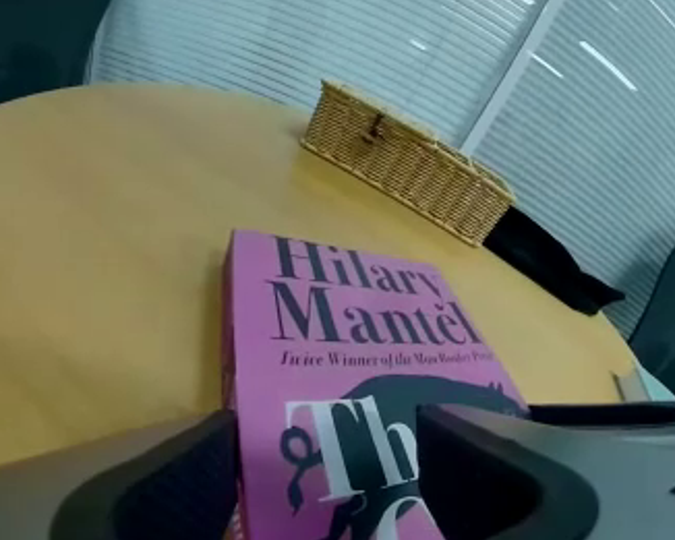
Q: Is the spot at pixel (98, 402) or is the spot at pixel (419, 30) the farther one from the camera?
A: spot at pixel (419, 30)
Q: Judging by depth only, is the spot at pixel (44, 369) nearer to the viewer than the spot at pixel (96, 133)? Write 1 for yes and 0 for no.
A: 1
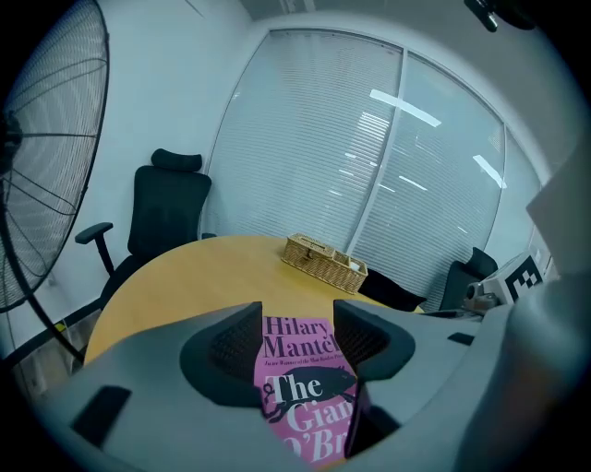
Q: Is the spot at pixel (226, 178) or is the spot at pixel (217, 261) the farther one from the camera?
A: spot at pixel (226, 178)
Q: Judging by depth only, is the spot at pixel (379, 127) nearer to the viewer than the spot at pixel (206, 265)? Write 1 for yes and 0 for no.
A: 0
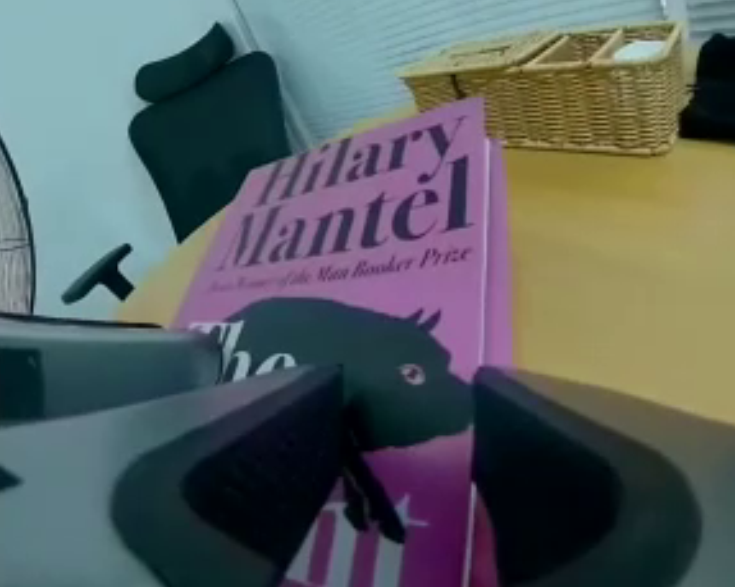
Q: Is the spot at pixel (270, 401) or is the spot at pixel (375, 260) the farther one from the camera?
A: spot at pixel (375, 260)
Q: Judging by depth only, is the spot at pixel (165, 180) nearer to the viewer than the spot at pixel (731, 231)? Write 1 for yes and 0 for no.
A: 0
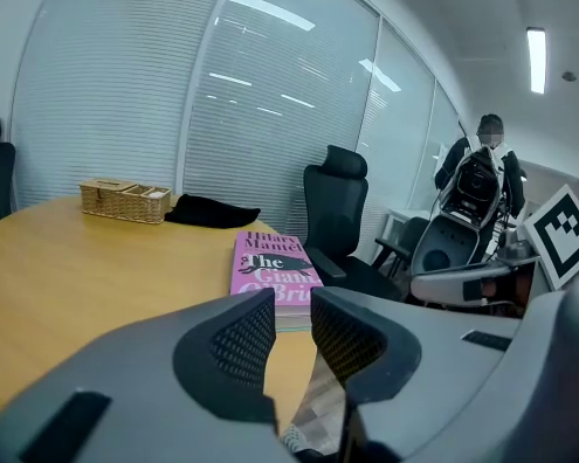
Q: Is the spot at pixel (249, 205) or is the spot at pixel (188, 84) the farther one from the camera?
A: spot at pixel (249, 205)
Q: Judging by depth only, is the spot at pixel (349, 123) nearer to the viewer than the spot at pixel (234, 318)? Write 1 for yes and 0 for no.
A: 0
